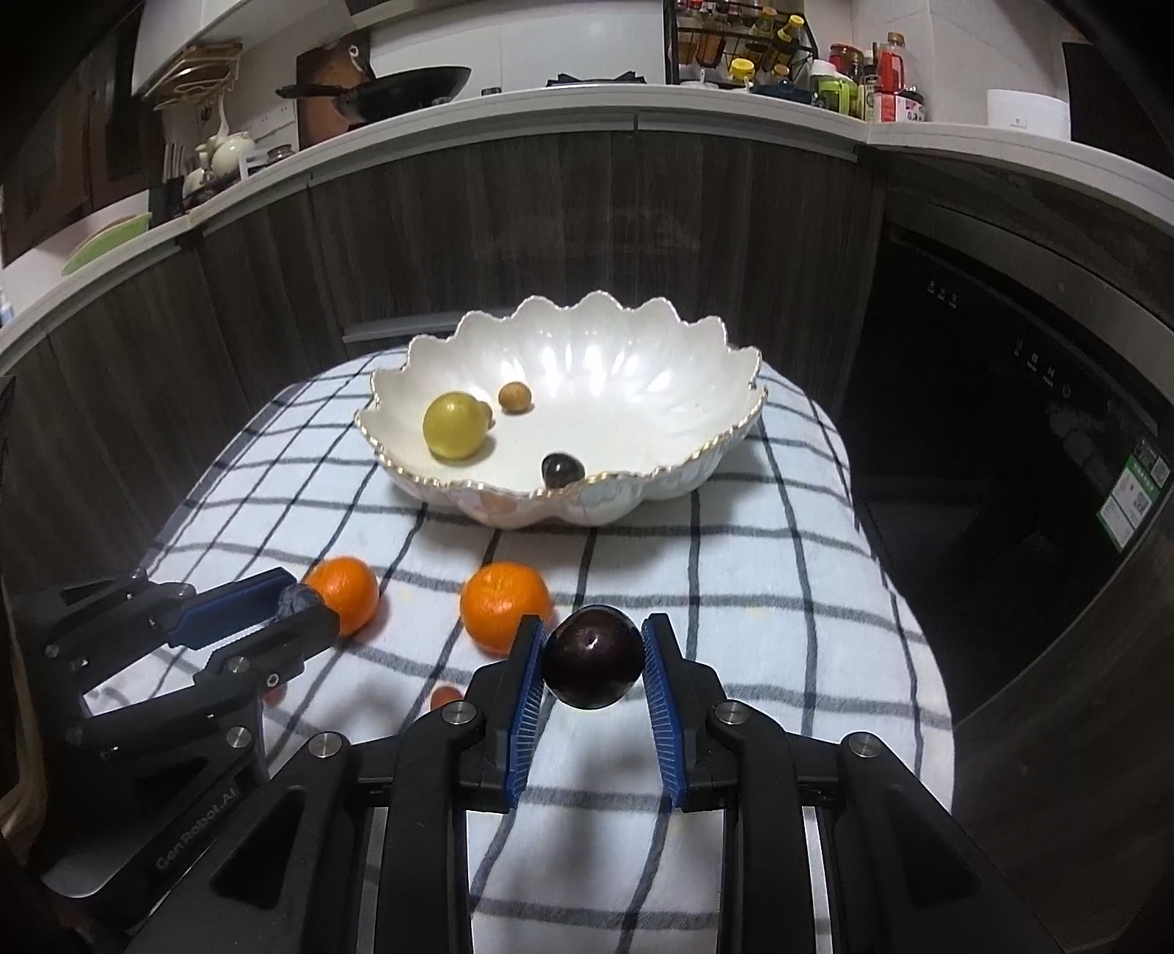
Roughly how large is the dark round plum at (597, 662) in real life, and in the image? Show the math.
Real size: about 2.4 cm
Opposite edges: (559, 624), (626, 691)
Size in the image = sqrt((626 - 559)^2 + (691 - 624)^2) = 95 px
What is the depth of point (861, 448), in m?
0.690
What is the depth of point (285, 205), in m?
0.568
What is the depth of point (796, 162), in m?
0.499
